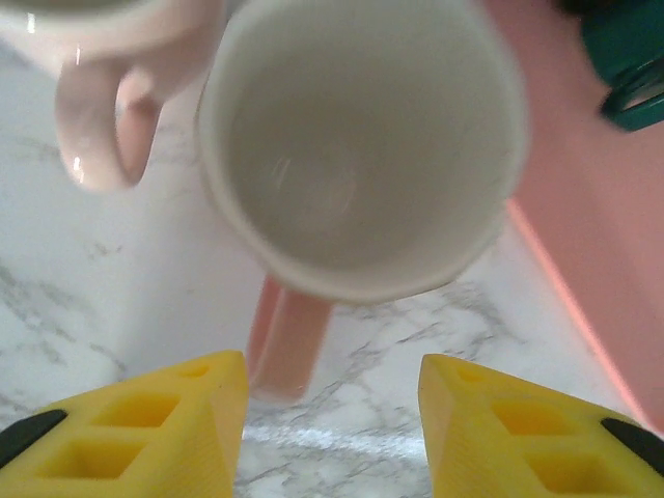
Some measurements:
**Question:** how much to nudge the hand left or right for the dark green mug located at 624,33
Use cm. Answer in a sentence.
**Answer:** For the fingers to line up with the dark green mug located at 624,33, the hand should shift 15.1 centimeters to the right.

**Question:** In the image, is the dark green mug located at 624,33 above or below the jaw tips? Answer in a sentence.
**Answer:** In the image, the dark green mug located at 624,33 is above the jaw tips.

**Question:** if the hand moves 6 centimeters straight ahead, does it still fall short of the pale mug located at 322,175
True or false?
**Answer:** true

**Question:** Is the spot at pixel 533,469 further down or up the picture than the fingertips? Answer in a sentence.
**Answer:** In the picture, the spot at pixel 533,469 appears further down.

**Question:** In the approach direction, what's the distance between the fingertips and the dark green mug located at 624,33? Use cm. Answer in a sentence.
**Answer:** In the pointing direction, the distance still to close between the jaws and the dark green mug located at 624,33 is 17.6 centimeters.

